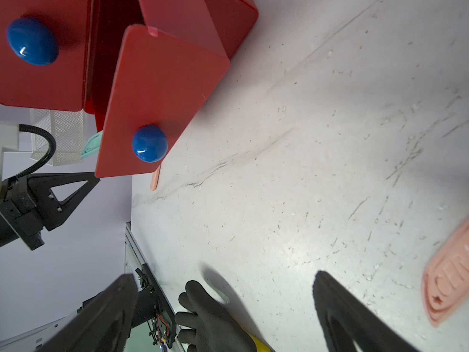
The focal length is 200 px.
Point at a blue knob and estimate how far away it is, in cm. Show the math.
Pixel: (31, 40)
Opposite edges: (18, 56), (47, 27)
Apparent span = √((47 - 18)² + (56 - 27)²) = 41 px
Actual span ≈ 2.9 cm
Depth = focal length × actual span / apparent span = 200 × 2.9 / 41 = 14.1 cm
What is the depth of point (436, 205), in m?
0.120
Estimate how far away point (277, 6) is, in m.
0.200
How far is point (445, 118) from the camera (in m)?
0.116
